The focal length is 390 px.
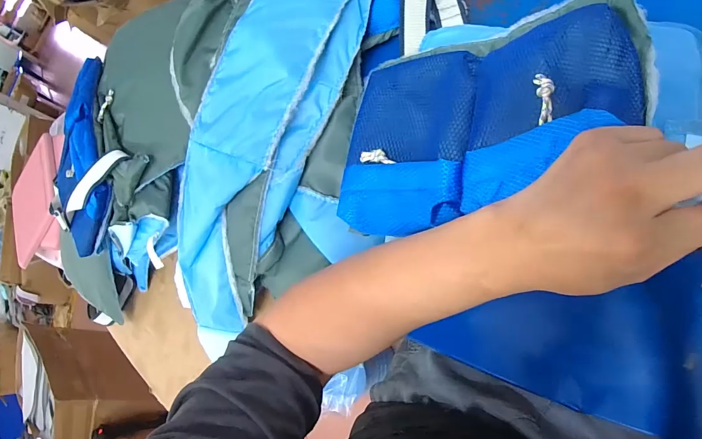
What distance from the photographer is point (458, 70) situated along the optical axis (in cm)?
34.4

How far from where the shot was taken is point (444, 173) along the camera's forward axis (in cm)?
32.1

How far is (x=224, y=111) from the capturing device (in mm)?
436

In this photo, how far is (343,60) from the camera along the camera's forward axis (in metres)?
0.436

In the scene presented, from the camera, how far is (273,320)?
0.311 m

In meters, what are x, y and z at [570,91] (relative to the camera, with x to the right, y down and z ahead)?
(0.163, -0.102, 0.254)

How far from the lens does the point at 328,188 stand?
17.41 inches

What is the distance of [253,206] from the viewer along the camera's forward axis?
0.442 meters

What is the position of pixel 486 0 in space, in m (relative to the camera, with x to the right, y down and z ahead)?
(0.156, -0.288, 0.428)

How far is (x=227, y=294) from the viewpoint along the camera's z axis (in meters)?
0.470

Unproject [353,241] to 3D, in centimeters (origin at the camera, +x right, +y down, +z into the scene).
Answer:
(0.3, 2.3, 41.7)

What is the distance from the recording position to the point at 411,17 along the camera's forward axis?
43.1cm
